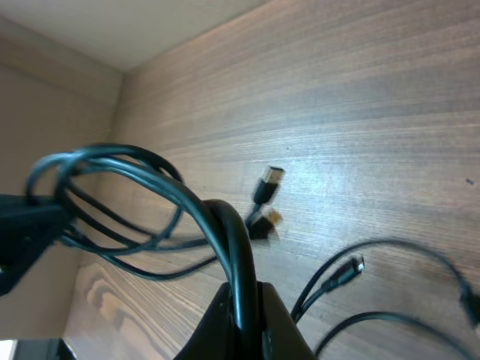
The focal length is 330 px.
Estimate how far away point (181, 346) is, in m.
0.523
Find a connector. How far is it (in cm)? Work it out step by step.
Location: (351, 269)
Edge pixels: (324, 289), (363, 260)
Apparent size = sqrt((363 - 324)^2 + (289 - 260)^2) = 49 px
Physical size: about 5.5 cm
Depth = focal length * physical size / apparent size = 330 * 5.5 / 49 = 37.0 cm
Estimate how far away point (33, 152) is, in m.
0.832
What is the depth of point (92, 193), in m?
0.953
